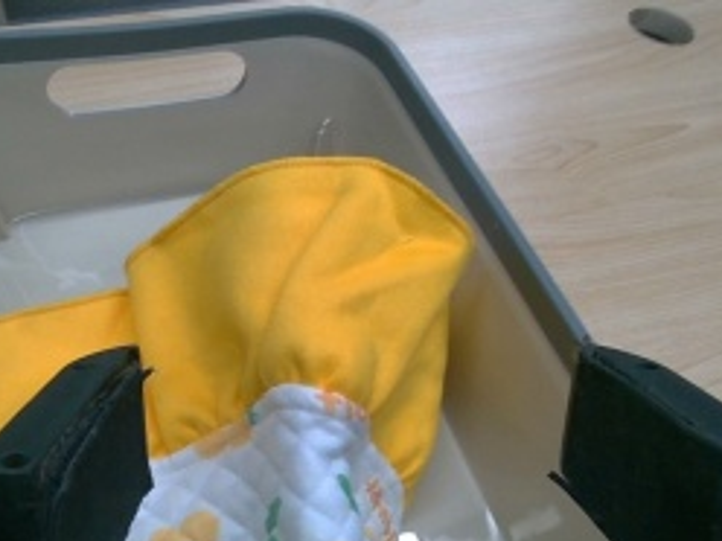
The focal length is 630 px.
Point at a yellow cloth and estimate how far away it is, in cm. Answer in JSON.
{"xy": [292, 280], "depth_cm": 17.1}
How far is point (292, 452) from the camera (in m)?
0.158
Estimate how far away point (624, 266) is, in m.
0.323
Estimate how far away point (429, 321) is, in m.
0.189
